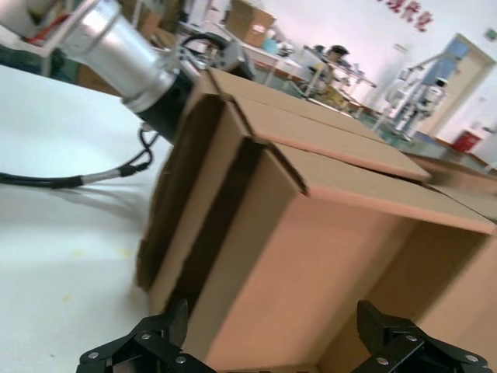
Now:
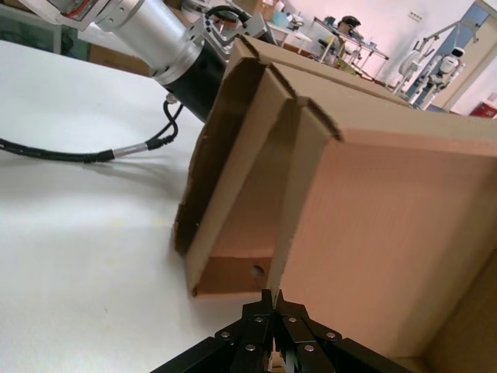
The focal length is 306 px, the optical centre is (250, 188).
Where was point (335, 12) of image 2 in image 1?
[324, 41]
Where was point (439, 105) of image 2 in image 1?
[425, 131]
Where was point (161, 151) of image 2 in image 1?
[134, 179]
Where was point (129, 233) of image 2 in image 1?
[90, 266]
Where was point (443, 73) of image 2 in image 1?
[428, 102]
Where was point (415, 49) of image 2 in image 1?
[401, 78]
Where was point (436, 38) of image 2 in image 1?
[420, 69]
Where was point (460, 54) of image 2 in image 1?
[443, 84]
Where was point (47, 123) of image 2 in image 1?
[16, 146]
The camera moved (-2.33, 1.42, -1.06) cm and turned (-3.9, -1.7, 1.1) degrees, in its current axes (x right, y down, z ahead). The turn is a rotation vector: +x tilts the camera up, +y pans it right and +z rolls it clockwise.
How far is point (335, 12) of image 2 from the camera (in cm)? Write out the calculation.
In image 1: (324, 41)
Lens distortion: small
With the camera's turn undone = (324, 41) rotated by (3.9, 1.7, -1.1) degrees = (333, 12)
Parallax in x = 333 - 335 = -2 px, too small to triangulate
Depth by eye ≈ 431.5 cm
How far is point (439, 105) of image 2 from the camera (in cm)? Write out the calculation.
In image 1: (425, 131)
Lens distortion: small
With the camera's turn undone = (425, 131) rotated by (3.9, 1.7, -1.1) degrees = (439, 104)
Parallax in y = 104 - 105 = -1 px, too small to triangulate
Depth by eye ≈ 566.6 cm
